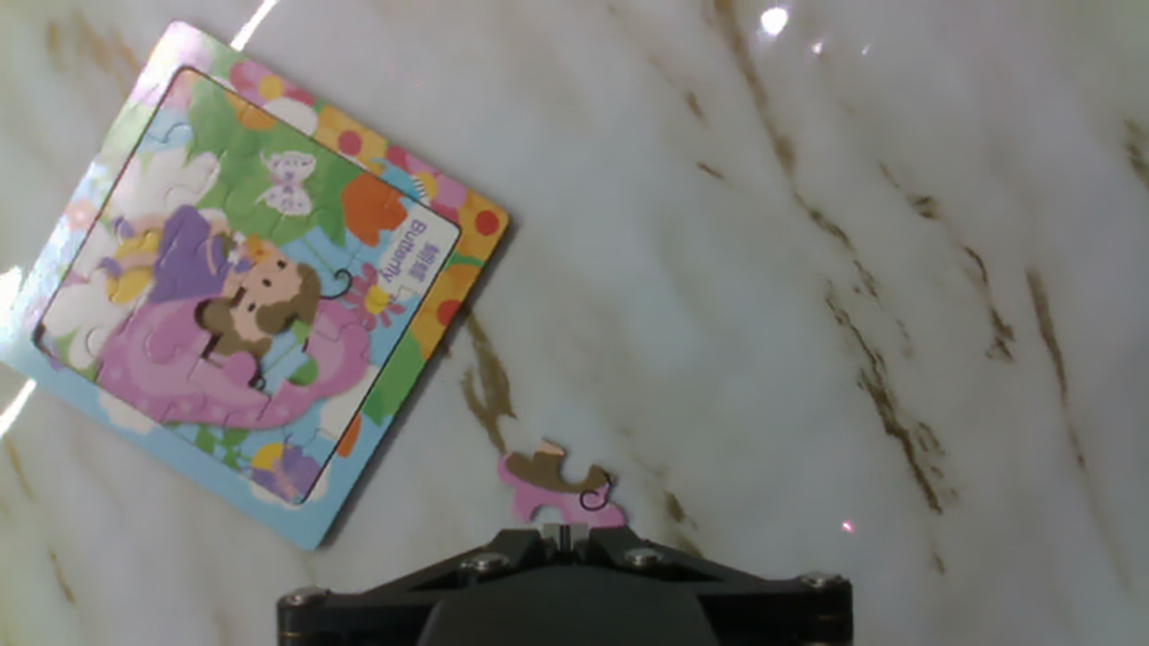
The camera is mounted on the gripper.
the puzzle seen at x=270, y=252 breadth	14.7 centimetres
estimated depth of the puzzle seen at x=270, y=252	30.3 centimetres
